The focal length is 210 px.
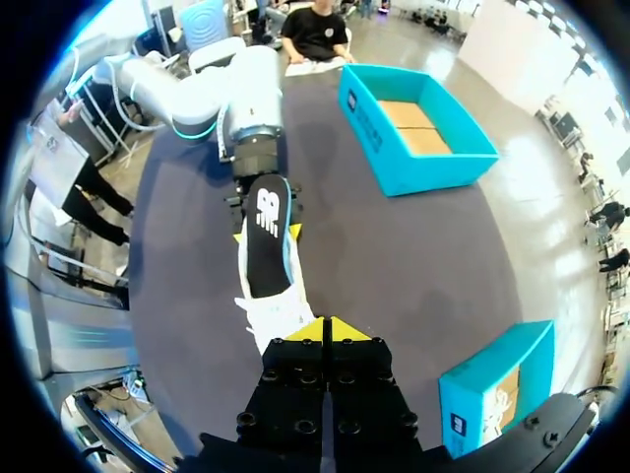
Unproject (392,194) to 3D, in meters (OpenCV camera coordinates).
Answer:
(0.136, -0.102, 0.424)

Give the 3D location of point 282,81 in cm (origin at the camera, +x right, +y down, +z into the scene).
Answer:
(-16.9, -58.1, 56.9)

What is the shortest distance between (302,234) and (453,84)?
127.7 centimetres

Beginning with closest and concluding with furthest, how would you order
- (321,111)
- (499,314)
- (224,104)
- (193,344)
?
(224,104)
(193,344)
(499,314)
(321,111)

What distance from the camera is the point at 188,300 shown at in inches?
13.02

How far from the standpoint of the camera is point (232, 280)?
0.353 m

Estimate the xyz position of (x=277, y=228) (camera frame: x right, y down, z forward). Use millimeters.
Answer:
(-65, -18, 254)

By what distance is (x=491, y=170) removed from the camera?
0.517 m

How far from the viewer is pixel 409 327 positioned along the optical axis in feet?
1.151

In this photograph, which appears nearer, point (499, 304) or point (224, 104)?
point (224, 104)

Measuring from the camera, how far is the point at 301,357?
0.078m

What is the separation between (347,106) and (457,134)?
12.68 inches

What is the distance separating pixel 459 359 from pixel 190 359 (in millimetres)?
558

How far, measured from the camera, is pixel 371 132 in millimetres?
400

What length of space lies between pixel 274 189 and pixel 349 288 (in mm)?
218

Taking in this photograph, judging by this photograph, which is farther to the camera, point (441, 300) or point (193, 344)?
point (441, 300)

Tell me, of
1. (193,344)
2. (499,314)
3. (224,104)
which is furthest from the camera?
(499,314)

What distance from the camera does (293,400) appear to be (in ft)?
0.184

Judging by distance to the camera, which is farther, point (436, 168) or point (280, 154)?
point (280, 154)

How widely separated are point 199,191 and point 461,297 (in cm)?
63.7

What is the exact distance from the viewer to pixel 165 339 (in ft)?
0.974

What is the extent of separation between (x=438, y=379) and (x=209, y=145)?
79.0cm

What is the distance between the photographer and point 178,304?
12.79 inches
